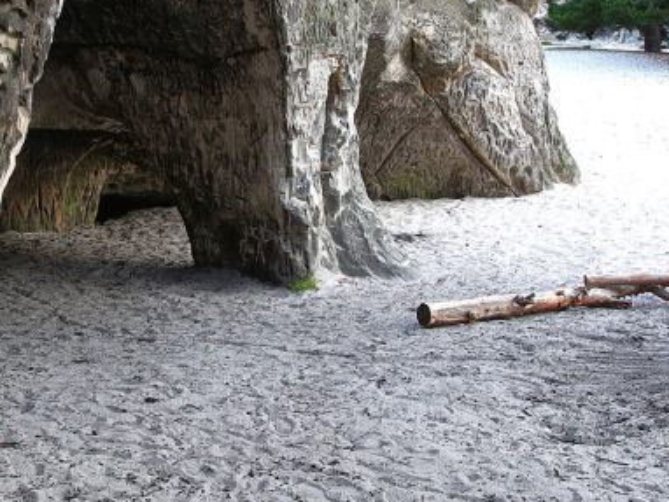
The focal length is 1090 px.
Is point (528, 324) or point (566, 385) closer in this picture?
point (566, 385)

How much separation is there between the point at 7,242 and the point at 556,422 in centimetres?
515

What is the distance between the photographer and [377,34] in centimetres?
970

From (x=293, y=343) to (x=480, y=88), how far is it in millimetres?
5472

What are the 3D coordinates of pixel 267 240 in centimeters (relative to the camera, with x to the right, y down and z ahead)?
(-44, -7, 703)

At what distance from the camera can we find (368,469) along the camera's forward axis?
162 inches

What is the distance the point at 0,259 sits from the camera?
7751 mm

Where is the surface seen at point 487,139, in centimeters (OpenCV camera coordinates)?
(145, -108, 1071)

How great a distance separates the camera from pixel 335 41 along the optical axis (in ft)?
23.0

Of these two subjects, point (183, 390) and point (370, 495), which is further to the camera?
point (183, 390)

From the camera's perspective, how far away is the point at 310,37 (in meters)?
6.72

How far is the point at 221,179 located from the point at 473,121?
13.7 ft

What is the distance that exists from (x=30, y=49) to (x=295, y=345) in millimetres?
3138

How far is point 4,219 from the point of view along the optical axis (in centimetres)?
892

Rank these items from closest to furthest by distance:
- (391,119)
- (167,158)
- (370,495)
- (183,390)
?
(370,495) < (183,390) < (167,158) < (391,119)

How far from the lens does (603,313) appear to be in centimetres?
627

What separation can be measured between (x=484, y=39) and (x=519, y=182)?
1434mm

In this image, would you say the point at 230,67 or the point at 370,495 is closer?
the point at 370,495

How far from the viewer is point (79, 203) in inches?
367

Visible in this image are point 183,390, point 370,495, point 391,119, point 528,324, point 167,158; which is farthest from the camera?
point 391,119

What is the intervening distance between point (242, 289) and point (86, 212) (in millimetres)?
2991

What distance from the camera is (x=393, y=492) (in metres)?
3.92

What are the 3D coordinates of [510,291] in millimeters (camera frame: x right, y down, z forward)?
(1082, 248, 6997)
